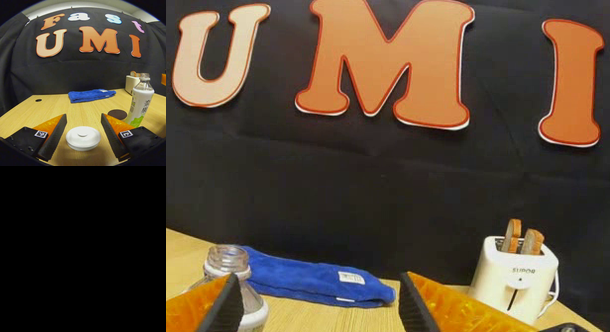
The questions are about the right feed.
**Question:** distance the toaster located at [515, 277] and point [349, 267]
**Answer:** About 36.3 cm

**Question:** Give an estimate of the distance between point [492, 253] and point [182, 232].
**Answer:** About 71.4 cm

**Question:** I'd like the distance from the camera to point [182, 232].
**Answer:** About 67.8 cm

